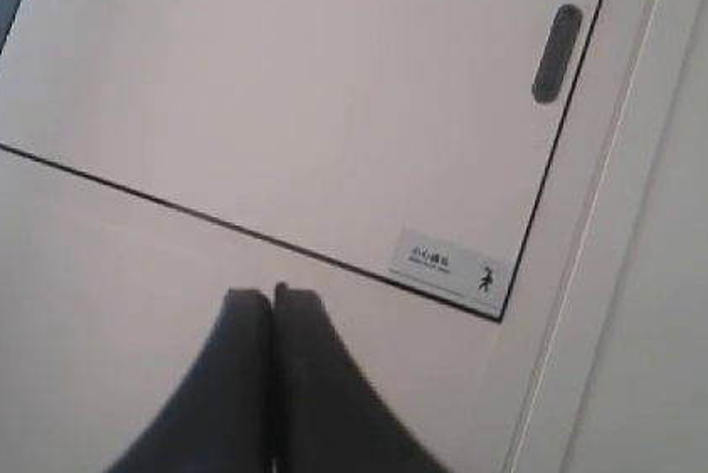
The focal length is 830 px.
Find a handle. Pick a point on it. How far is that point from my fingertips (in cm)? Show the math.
Where the fingertips would meet: at (270, 348), depth ≈ 12.0 cm
Handle: at (567, 21), depth ≈ 99.1 cm
Forward = object depth − fingertip depth = 99.1 − 12.0 = 87.1 cm
Right of the fingertips ≈ 36.6 cm
Down from the fingertips ≈ -15.9 cm
Distance = √(forward² + right² + down²) = √(87.1² + 36.6² + (-15.9)²) = 95.8 cm
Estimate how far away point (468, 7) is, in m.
1.005
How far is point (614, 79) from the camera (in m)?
0.986
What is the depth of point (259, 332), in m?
0.102
